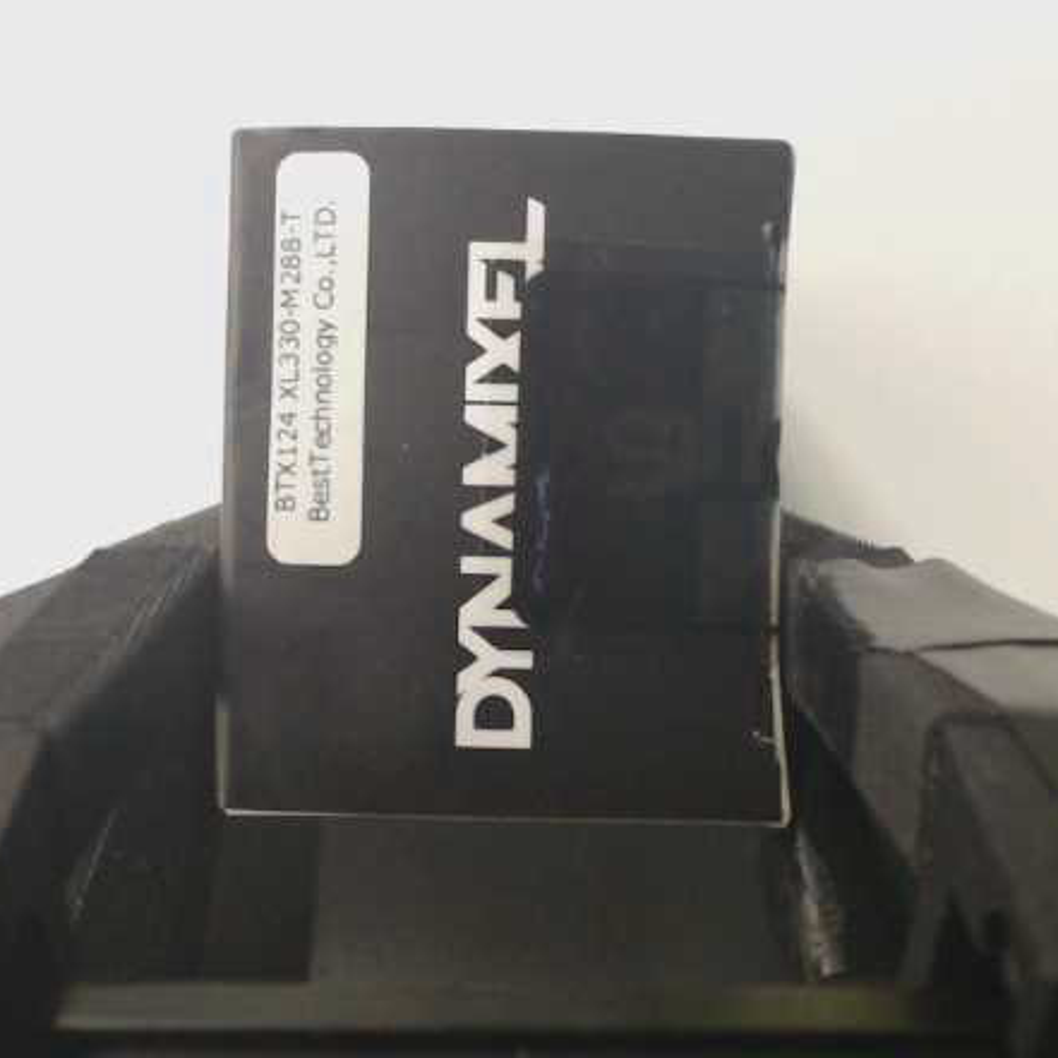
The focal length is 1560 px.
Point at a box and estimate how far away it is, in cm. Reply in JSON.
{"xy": [500, 512], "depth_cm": 13.8}
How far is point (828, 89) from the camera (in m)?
0.183
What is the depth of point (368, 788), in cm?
13.8
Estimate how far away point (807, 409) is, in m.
0.184
